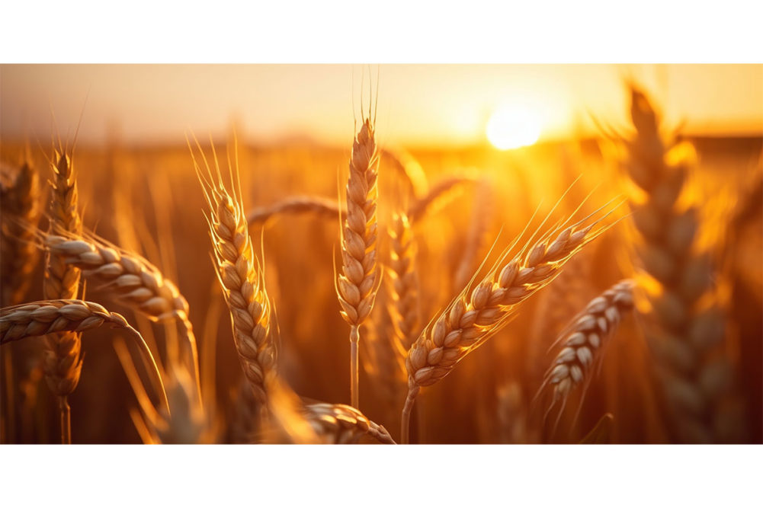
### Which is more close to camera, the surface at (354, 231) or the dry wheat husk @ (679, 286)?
The dry wheat husk @ (679, 286)

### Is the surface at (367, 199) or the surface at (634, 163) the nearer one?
The surface at (634, 163)

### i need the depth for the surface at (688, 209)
About 5.3 inches

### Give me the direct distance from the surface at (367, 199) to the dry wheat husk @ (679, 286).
About 3.5 inches

